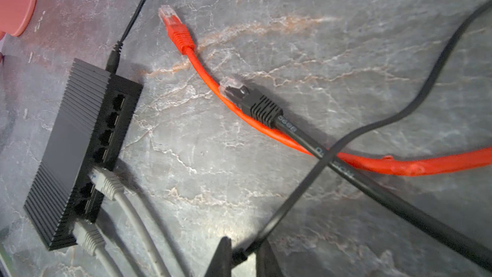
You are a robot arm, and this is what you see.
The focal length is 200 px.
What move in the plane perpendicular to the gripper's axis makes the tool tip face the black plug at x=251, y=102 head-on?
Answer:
right 0.6 centimeters and up 5.3 centimeters
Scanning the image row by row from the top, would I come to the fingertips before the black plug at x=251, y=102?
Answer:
no
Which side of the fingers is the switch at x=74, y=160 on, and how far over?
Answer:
left 13.4 centimeters
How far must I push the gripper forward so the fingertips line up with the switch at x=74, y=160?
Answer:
7.3 centimeters
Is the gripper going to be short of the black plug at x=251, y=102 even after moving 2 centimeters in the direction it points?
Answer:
yes
